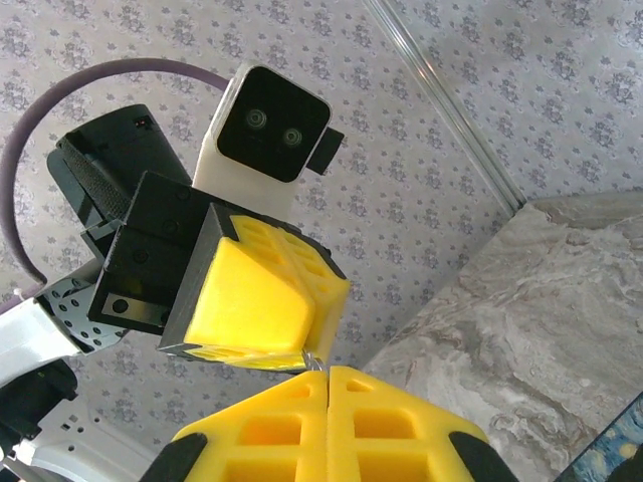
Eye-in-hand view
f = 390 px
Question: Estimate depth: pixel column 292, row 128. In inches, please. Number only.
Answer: 7.1

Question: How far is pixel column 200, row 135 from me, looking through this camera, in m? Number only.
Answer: 0.723

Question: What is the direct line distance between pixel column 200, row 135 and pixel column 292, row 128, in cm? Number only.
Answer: 60.2

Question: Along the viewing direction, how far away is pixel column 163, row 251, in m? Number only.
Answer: 0.165

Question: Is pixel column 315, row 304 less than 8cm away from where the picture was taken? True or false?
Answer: false

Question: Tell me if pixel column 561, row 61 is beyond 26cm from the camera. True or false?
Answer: true

